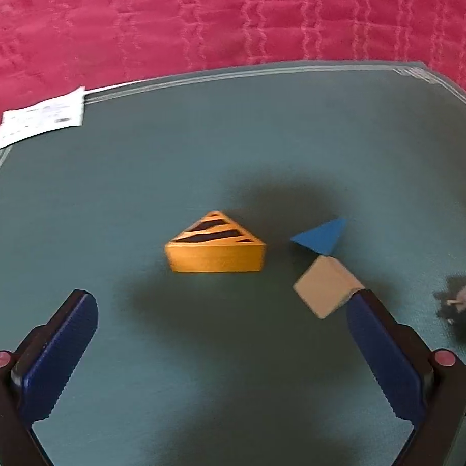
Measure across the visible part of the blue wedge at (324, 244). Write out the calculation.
True size ≈ 2.0 cm
Opposite edges: (316, 226), (329, 255)
Apparent size = √((329 - 316)² + (255 - 226)²) = 32 px
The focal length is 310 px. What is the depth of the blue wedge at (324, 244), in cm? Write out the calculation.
Depth = focal length × true size / apparent size = 310 × 2.0 / 32 = 19.4 cm
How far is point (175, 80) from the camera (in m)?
0.445
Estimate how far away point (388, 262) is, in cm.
20.2
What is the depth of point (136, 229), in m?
0.238
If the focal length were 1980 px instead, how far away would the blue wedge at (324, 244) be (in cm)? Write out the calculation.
Depth = focal length × true size / apparent size = 1980 × 2.0 / 32 = 123.8 cm
